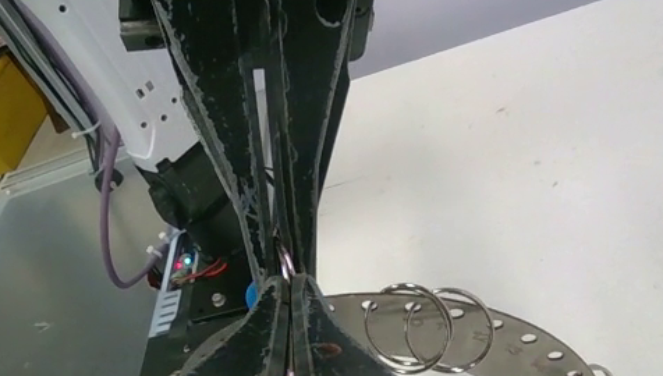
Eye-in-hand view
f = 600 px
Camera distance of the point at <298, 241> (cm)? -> 15.8 cm
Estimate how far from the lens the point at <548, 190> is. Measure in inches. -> 21.8 in
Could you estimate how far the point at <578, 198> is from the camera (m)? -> 0.534 m
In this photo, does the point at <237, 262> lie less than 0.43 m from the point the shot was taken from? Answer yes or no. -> No
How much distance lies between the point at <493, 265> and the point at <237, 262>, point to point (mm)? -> 255 mm
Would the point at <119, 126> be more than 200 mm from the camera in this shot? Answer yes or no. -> Yes
